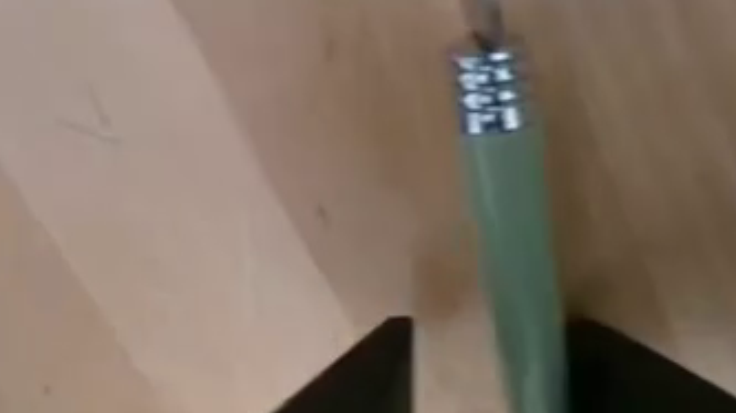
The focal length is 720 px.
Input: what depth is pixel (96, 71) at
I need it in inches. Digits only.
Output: 3.6
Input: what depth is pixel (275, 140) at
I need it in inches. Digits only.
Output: 3.4
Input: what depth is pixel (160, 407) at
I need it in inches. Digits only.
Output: 4.3
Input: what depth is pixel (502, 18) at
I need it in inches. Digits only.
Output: 2.8
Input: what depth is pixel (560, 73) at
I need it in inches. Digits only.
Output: 2.9
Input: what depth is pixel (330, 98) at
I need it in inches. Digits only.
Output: 3.2
